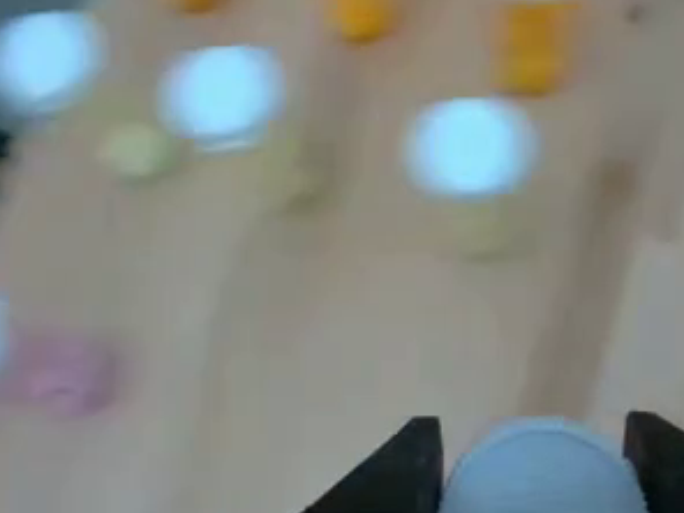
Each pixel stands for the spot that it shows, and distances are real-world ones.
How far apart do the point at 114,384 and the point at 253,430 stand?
1.94 inches

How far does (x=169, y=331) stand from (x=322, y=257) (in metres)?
0.055

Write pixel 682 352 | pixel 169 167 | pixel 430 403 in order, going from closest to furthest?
1. pixel 430 403
2. pixel 169 167
3. pixel 682 352

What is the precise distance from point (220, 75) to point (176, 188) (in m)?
0.072

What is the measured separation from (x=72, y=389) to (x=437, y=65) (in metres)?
0.163

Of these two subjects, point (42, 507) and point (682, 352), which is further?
point (682, 352)

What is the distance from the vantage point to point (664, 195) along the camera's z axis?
0.381 meters

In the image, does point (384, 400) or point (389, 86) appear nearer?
point (384, 400)

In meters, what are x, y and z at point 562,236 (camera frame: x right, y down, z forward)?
(0.071, -0.006, 0.236)

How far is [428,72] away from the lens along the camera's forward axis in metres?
0.264

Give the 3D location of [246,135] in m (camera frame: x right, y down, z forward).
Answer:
(-0.024, -0.032, 0.207)

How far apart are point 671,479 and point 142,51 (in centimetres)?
25.8

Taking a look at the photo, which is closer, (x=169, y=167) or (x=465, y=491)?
(x=465, y=491)

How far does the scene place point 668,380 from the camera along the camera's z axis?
1.151 ft

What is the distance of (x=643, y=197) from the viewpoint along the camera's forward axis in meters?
0.383

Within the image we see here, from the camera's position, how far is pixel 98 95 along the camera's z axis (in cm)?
28.9

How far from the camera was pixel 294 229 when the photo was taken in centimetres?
25.7

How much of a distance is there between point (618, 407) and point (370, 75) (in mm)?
205

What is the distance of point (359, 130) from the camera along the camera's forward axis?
0.263 metres

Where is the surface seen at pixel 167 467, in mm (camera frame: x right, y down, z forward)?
(-54, 67, 241)

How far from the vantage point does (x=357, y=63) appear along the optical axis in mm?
271

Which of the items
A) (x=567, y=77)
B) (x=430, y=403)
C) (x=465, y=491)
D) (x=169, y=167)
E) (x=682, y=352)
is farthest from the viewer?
(x=682, y=352)

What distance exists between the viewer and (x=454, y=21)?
269 millimetres
